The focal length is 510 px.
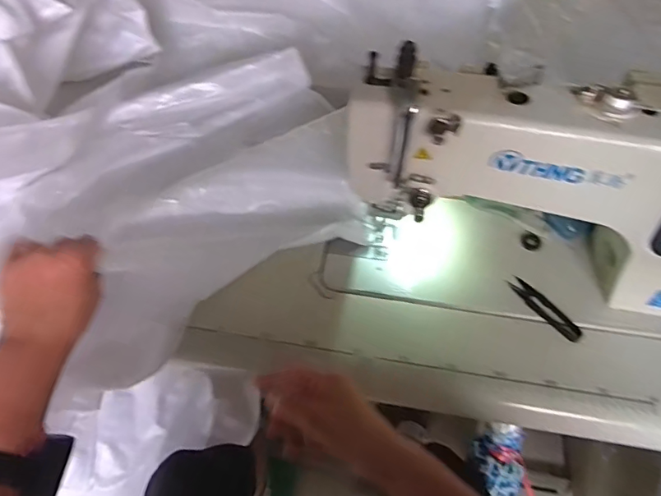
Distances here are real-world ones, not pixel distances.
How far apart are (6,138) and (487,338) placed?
1.791 feet

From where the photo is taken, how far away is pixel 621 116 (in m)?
0.447

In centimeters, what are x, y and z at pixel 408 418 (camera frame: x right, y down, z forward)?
(17.9, 39.3, 116.6)

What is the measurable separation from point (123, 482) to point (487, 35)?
1.230m

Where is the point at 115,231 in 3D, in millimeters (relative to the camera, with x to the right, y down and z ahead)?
(-235, -18, 554)

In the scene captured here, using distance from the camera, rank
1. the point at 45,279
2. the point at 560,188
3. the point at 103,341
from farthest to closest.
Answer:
the point at 103,341, the point at 560,188, the point at 45,279

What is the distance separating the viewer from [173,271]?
573 millimetres

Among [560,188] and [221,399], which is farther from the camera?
[221,399]

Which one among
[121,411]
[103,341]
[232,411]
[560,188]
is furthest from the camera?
[232,411]

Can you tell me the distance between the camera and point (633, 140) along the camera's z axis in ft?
1.433

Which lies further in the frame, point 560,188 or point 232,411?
point 232,411

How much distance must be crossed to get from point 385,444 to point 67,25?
64.6 centimetres

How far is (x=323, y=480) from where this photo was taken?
1141 mm

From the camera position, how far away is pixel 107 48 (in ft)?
2.624

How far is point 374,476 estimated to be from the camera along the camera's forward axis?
0.425m

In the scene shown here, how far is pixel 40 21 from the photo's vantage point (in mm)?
627

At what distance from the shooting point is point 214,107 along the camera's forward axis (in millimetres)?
723

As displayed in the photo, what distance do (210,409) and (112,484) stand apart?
0.213m

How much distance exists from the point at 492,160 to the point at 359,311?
0.223m

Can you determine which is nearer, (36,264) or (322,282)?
(36,264)

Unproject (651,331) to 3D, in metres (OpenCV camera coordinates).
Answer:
(0.370, 0.096, 0.585)

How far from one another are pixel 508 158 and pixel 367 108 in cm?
13.8

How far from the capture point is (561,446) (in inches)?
47.09
